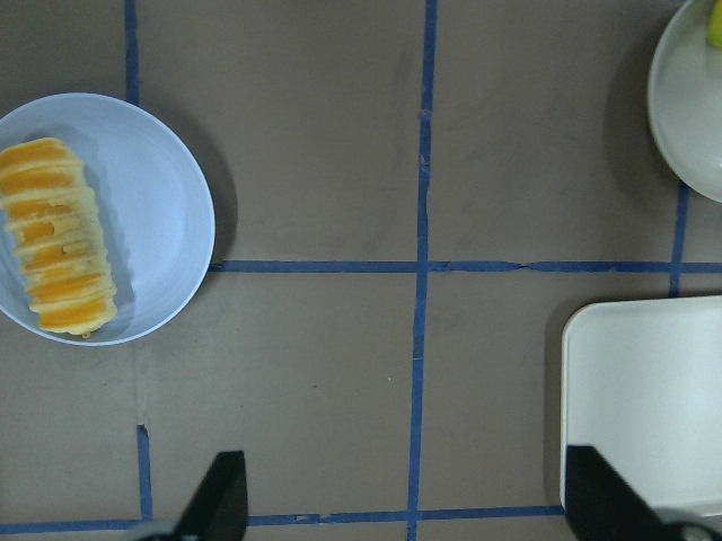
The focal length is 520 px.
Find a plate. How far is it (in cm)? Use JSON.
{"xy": [147, 179], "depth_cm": 43.5}
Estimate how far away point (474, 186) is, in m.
0.458
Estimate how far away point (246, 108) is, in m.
0.435
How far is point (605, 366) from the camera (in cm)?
48.6
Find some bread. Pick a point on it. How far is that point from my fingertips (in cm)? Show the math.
Where the fingertips would meet: pixel (401, 459), depth ≈ 16.0 cm
Bread: pixel (49, 203), depth ≈ 39.3 cm
Ahead = object depth - fingertip depth = 39.3 - 16.0 = 23.3 cm
Right of the fingertips ≈ -24.8 cm
Down from the fingertips ≈ -10.8 cm
Total distance = sqrt(ahead^2 + right^2 + down^2) = sqrt(23.3^2 + (-24.8)^2 + (-10.8)^2) = 35.7 cm
